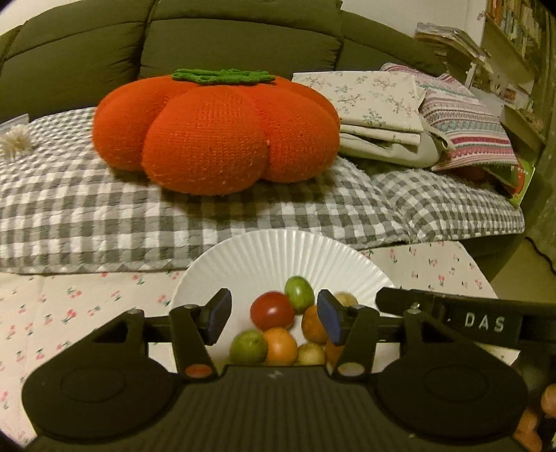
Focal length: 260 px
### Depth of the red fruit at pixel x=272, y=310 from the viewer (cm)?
21.0 centimeters

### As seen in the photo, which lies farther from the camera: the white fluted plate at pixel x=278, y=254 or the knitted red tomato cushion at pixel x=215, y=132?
the white fluted plate

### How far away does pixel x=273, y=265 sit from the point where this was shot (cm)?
25.9 centimeters

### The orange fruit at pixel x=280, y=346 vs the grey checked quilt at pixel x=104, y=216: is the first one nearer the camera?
yes

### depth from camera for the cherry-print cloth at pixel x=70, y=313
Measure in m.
0.191 meters

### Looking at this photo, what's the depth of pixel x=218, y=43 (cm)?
55.8 centimeters

